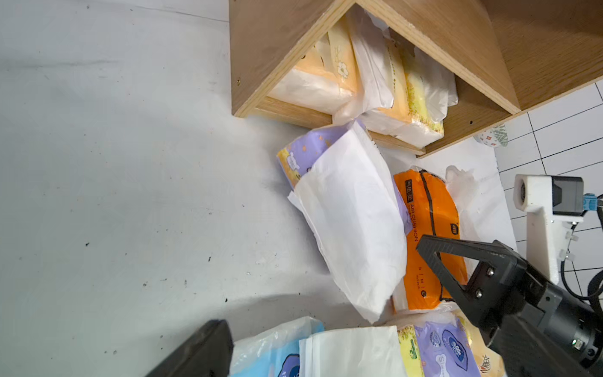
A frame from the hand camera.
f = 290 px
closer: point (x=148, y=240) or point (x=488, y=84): Point (x=148, y=240).
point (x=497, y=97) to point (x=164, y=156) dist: 0.34 m.
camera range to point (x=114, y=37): 0.25 m.
